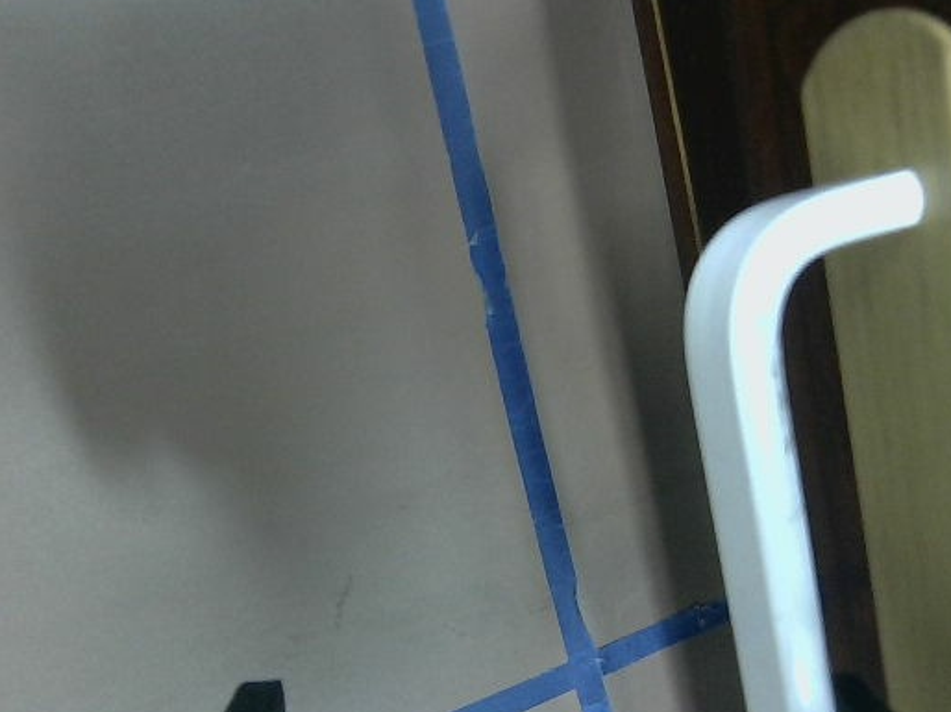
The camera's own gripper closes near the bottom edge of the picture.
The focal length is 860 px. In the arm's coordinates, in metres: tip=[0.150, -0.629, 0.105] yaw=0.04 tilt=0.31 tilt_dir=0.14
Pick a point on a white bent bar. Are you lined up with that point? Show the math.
White bent bar: at (752, 263)
Spot straight below the gripper: (407, 546)
Error right in the image ≈ 0.032 m
Error up in the image ≈ 0.079 m
Image right, in the arm's axes = (cos(yaw), sin(yaw)) = (cos(0.04), sin(0.04)) = (0.999, 0.040)
Image up, in the arm's axes = (-sin(yaw), cos(yaw)) = (-0.040, 0.999)
Move = error right × image right + error up × image up = 0.032 × (0.999, 0.040) + 0.079 × (-0.040, 0.999) = (0.029, 0.080) m
Target = tip + move = (0.150, -0.629) + (0.029, 0.080) = (0.179, -0.549) m
Length of the move = √(0.029² + 0.080²) = 0.085 m
Lined up (within 0.02 m)? 0.085 ≥ 0.02, so no
